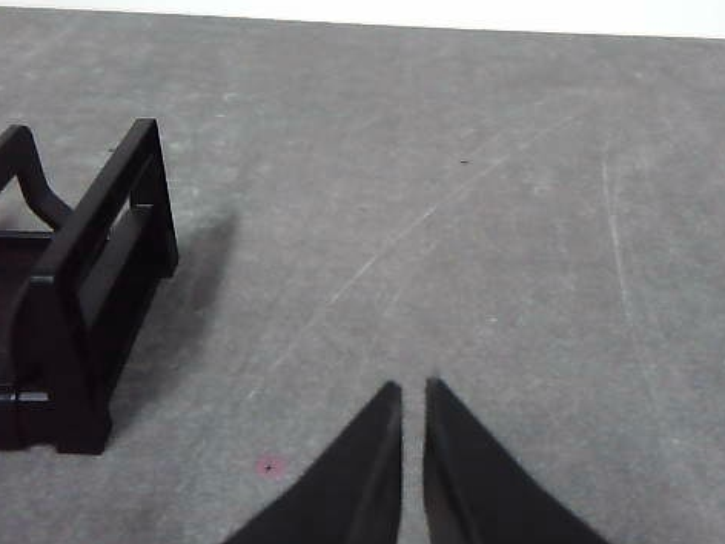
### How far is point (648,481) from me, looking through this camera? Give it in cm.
Its depth is about 25.2 cm.

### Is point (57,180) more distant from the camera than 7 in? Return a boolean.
True

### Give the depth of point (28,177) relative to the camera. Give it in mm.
Close to 307 mm.

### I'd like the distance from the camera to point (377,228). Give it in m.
About 0.386 m.

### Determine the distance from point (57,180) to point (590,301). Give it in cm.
Around 30.9 cm.

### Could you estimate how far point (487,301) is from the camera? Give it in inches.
Roughly 13.1 in.

